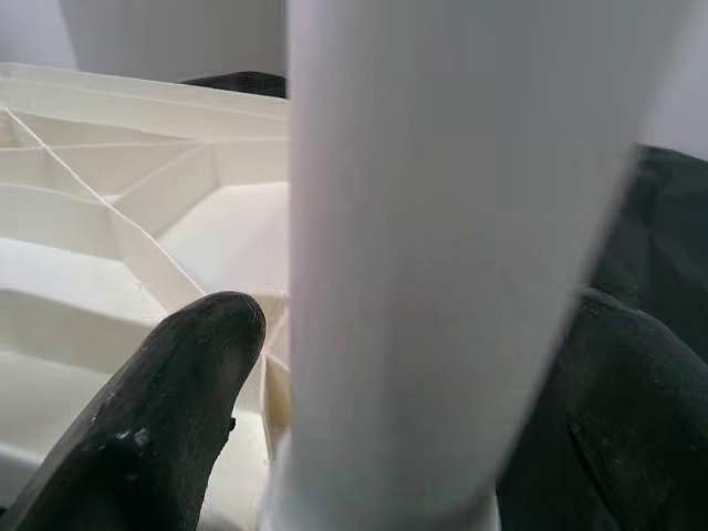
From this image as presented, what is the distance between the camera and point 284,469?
0.083 m

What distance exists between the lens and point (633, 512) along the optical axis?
0.067 m

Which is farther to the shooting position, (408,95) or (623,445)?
(623,445)

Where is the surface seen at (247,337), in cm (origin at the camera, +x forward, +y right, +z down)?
(8.5, -2.0, 1.5)

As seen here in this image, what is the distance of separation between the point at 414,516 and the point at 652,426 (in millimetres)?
38

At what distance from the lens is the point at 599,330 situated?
0.073m

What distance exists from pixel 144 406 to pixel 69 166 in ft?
0.835

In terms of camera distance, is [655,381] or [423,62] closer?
[423,62]

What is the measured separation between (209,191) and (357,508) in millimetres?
248

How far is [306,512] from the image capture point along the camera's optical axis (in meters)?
0.075

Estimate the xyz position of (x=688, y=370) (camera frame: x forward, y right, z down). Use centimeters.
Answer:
(6.4, 4.9, 1.6)

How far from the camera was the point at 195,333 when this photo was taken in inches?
2.85

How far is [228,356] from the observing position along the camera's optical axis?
3.06 inches

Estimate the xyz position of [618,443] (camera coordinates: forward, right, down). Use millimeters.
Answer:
(70, 42, 29)

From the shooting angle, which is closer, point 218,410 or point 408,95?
point 408,95

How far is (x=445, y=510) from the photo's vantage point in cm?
7.2

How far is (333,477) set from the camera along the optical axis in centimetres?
7.1

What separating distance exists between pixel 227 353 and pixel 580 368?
6.0cm

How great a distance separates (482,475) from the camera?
7.3 cm

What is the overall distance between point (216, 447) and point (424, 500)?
0.034m

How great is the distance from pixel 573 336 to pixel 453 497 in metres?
0.034
